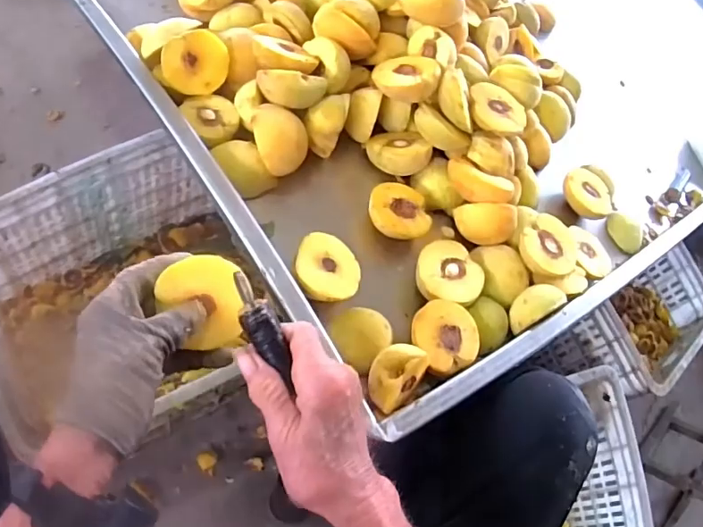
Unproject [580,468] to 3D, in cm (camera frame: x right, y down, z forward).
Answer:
(21.8, 16.5, 44.3)

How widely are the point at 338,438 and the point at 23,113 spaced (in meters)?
1.02

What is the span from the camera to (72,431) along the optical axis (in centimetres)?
29.8

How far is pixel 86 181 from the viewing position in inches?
27.23

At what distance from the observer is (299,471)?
0.34 m

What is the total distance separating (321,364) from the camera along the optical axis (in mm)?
358

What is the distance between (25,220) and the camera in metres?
0.66

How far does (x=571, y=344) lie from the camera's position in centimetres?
96.6

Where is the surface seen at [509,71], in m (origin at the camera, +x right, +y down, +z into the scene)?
(0.206, -0.239, 0.633)

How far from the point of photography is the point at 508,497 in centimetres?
40.9

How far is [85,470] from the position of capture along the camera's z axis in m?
0.30

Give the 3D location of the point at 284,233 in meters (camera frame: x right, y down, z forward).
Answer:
(-0.069, -0.031, 0.572)

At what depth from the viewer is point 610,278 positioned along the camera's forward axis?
2.039 ft
